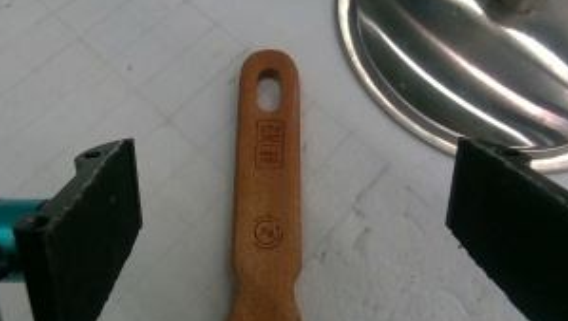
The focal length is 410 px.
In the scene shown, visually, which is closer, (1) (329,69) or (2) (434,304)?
(2) (434,304)

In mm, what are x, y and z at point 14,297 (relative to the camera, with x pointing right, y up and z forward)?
(-90, -46, 131)

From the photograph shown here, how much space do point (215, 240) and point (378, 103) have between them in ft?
0.287

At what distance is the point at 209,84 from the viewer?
17.2 cm

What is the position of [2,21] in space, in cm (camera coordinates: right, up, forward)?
(-12.7, 6.3, 17.4)

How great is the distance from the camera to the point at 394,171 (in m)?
0.167

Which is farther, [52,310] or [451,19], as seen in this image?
[451,19]

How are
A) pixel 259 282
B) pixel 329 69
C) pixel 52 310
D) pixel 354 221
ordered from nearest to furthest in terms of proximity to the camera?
pixel 52 310, pixel 259 282, pixel 354 221, pixel 329 69

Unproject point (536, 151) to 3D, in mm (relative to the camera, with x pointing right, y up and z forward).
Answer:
(100, 4, 171)

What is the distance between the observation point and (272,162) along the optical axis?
0.501ft

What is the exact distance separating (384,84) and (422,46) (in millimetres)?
26

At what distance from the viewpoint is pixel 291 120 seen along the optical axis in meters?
0.160

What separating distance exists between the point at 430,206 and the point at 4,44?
191mm

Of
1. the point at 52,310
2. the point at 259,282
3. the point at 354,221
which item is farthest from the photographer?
the point at 354,221

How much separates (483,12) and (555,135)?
2.42 inches

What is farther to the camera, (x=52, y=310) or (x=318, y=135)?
(x=318, y=135)

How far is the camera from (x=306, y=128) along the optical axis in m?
0.169

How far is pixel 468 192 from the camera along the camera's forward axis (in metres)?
0.094

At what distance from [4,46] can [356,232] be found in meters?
0.168

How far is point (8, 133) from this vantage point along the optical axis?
15.6 cm

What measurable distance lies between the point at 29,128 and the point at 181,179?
0.066 meters

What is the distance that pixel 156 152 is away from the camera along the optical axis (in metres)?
0.160

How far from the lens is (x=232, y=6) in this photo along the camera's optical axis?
0.616 ft
